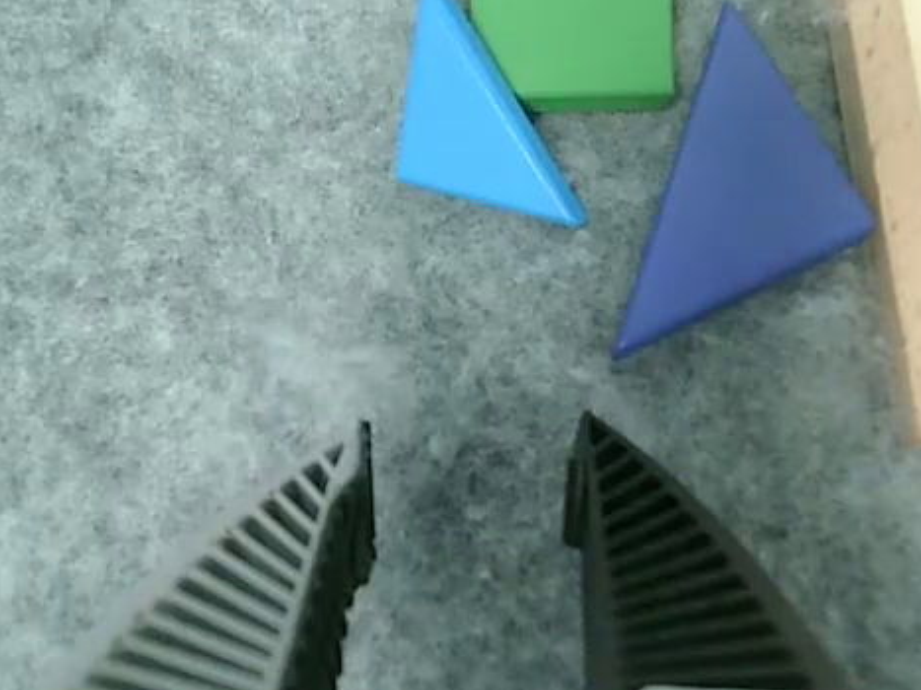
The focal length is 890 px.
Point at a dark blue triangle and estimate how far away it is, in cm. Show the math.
Position in the image: (744, 194)
Opposite edges: (668, 179), (861, 242)
Apparent span = sqrt((861 - 668)**2 + (242 - 179)**2) = 203 px
True span ~ 3.3 cm
Distance = focal length * true span / apparent span = 890 * 3.3 / 203 = 14.5 cm
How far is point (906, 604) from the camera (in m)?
0.142
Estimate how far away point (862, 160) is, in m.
0.152
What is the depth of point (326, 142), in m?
0.165
